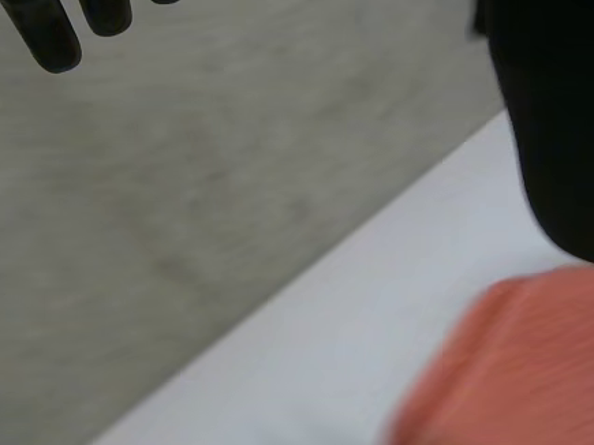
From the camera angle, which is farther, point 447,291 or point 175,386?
point 175,386

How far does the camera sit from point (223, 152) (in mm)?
669

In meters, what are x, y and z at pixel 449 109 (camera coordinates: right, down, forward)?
(0.238, -0.177, 0.840)

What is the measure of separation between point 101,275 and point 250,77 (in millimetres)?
310

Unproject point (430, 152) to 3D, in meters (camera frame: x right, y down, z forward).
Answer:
(0.202, -0.108, 0.819)

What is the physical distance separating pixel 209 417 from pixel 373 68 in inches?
20.86

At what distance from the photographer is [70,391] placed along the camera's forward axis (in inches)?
22.83

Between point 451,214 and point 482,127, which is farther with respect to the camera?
point 482,127

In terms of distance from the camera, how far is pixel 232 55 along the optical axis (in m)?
0.679

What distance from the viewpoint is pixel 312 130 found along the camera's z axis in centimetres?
72.8

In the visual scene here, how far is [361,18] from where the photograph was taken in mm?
771

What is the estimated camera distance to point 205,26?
66.3 cm

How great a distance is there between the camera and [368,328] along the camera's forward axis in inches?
18.50

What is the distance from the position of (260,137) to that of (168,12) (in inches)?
7.55

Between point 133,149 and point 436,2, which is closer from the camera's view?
point 133,149

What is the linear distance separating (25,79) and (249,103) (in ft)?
0.874

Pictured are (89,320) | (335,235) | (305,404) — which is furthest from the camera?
(335,235)

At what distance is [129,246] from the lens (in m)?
0.613

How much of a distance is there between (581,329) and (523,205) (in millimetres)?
218

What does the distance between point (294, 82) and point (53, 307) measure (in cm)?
41.0

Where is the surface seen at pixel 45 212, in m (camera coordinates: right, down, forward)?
(-0.276, -0.011, 0.573)

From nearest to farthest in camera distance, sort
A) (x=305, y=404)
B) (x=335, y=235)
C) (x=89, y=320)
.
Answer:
(x=305, y=404) → (x=89, y=320) → (x=335, y=235)

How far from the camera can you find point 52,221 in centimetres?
57.6
